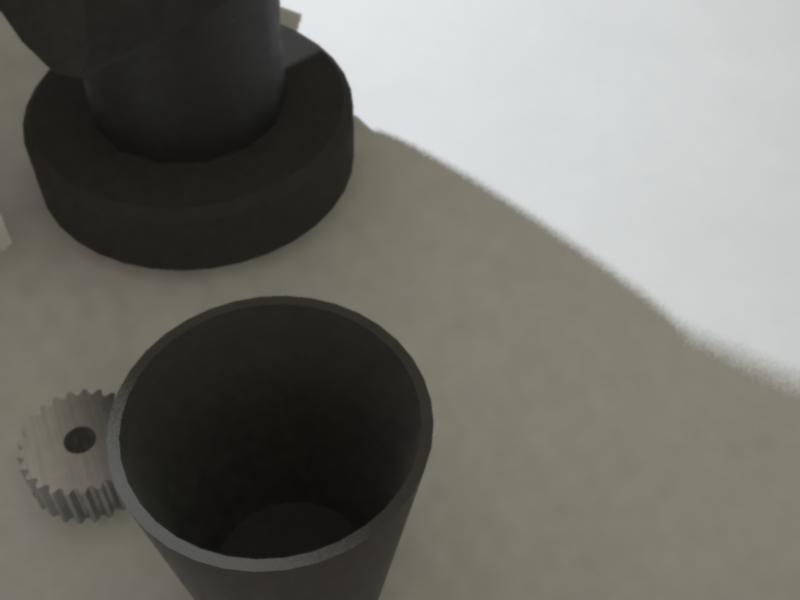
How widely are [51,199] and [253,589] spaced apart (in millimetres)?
223

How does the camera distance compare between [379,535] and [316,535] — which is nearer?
[379,535]

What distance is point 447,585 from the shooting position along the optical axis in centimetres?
32.1

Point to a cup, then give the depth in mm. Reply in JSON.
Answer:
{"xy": [273, 449], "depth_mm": 314}

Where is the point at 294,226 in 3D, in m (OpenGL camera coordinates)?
(-0.043, 0.030, -0.405)

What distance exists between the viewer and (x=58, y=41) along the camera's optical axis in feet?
1.085

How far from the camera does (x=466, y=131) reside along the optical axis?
0.463 metres

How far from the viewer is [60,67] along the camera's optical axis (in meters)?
0.343

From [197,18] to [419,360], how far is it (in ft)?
0.482

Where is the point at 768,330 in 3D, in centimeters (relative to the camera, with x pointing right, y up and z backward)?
(14.5, -1.2, -39.2)

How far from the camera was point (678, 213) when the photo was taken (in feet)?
1.418

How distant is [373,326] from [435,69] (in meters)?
0.256

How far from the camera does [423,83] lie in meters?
0.485

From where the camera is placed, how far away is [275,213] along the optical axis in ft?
1.286

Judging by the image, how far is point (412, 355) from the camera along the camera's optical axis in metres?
0.379

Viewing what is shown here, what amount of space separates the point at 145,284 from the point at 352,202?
95mm

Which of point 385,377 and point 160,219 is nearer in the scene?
point 385,377

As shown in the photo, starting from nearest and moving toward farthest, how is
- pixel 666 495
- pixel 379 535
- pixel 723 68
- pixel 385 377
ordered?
pixel 379 535
pixel 385 377
pixel 666 495
pixel 723 68
